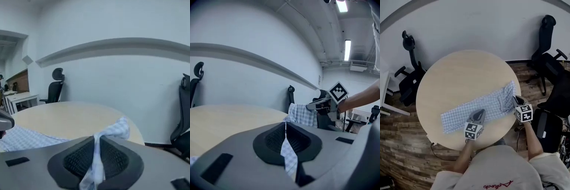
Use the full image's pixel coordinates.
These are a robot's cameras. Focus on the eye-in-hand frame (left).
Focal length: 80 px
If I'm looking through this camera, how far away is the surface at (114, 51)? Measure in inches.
35.3 inches.

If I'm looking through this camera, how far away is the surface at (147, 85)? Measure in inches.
32.0 inches.

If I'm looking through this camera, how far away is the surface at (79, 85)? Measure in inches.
46.5 inches.

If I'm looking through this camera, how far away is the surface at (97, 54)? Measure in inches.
39.0 inches.

